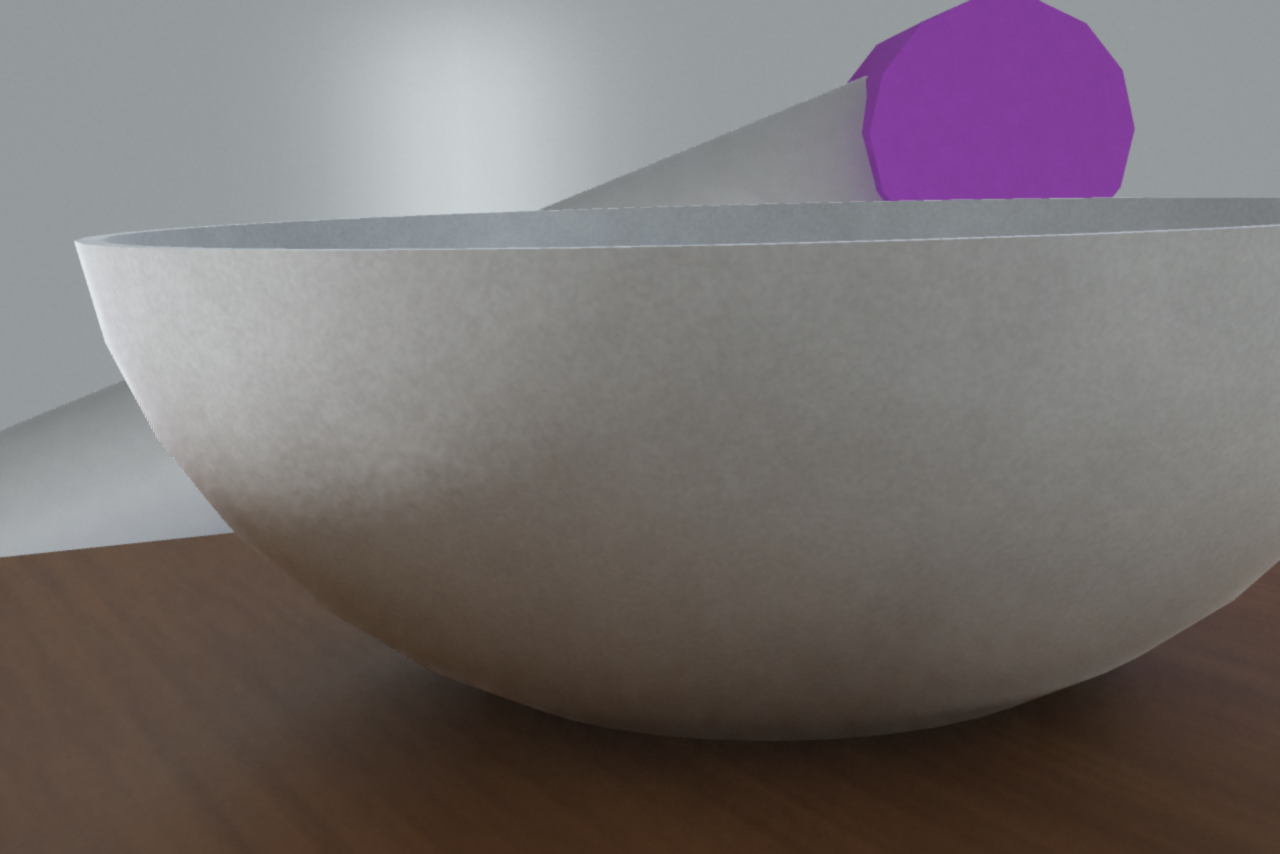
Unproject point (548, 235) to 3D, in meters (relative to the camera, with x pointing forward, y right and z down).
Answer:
(0.342, -0.016, -0.034)

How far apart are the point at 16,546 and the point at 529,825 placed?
61.4 centimetres

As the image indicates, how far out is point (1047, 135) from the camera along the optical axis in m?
0.739

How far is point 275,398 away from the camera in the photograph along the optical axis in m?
0.198

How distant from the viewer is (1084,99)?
738mm

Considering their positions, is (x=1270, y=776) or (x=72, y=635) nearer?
(x=1270, y=776)

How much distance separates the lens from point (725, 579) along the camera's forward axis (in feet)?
0.627

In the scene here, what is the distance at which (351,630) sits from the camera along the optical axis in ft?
0.961

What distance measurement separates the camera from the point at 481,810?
0.209 m

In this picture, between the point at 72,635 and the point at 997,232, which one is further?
the point at 997,232

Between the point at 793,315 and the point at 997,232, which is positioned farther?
the point at 997,232

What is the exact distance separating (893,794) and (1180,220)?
0.460 feet

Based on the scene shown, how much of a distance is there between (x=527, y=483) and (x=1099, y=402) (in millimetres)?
56

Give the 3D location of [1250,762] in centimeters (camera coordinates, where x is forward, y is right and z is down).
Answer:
(21.8, 7.0, 3.8)

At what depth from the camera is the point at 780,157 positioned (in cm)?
76.2

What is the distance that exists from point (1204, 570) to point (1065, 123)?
0.557 metres

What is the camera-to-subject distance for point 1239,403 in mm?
190

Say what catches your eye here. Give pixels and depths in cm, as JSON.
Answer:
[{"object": "bowl", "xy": [732, 441], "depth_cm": 18.0}]
